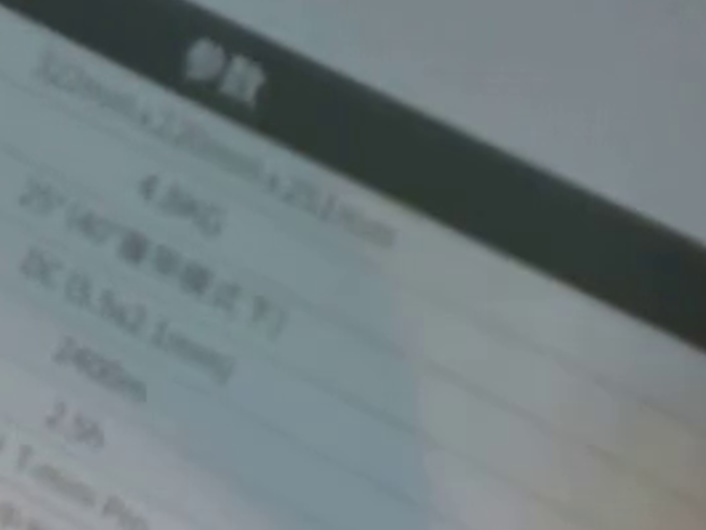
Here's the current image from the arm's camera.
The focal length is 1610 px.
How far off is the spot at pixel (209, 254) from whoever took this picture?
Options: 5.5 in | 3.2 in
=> 5.5 in
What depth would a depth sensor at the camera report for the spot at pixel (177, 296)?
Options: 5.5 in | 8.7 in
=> 5.5 in
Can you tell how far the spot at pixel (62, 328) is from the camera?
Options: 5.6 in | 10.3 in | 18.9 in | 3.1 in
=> 5.6 in
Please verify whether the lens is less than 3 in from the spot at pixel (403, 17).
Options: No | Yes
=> No
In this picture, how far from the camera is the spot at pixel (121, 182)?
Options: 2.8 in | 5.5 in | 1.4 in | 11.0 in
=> 5.5 in
